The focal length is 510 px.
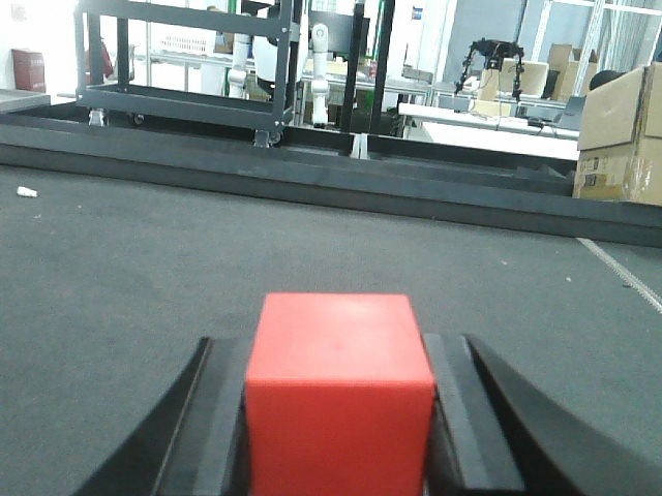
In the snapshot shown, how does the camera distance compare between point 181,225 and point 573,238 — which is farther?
point 573,238

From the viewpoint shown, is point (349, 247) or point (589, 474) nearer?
point (589, 474)

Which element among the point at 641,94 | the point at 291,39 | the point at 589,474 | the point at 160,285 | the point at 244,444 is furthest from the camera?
the point at 291,39

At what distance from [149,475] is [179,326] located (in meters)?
0.51

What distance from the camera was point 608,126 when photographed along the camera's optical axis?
1.02 m

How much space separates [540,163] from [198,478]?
1.92 m

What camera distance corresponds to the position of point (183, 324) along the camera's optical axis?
0.56 meters

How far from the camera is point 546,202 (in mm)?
955

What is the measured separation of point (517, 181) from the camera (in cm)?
118.2

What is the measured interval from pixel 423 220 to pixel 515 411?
0.90 metres

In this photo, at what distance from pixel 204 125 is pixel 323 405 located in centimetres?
177.8

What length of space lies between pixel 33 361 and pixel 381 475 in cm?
47.9

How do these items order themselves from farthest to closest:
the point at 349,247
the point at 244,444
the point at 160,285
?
the point at 349,247, the point at 160,285, the point at 244,444

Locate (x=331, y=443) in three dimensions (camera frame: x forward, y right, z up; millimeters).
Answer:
(91, 0, -38)

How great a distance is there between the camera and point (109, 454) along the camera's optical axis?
0.39 metres

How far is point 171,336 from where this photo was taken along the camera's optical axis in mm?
536

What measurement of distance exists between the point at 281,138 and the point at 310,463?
175.8 centimetres

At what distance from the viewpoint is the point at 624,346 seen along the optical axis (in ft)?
2.03

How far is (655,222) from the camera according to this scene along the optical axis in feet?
3.14

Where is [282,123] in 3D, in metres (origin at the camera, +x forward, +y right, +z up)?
(1.658, -0.154, 0.349)

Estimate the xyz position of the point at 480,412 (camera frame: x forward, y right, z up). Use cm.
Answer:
(8.6, 2.5, -3.0)

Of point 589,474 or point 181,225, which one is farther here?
point 181,225

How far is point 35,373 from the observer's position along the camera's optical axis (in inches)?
18.08
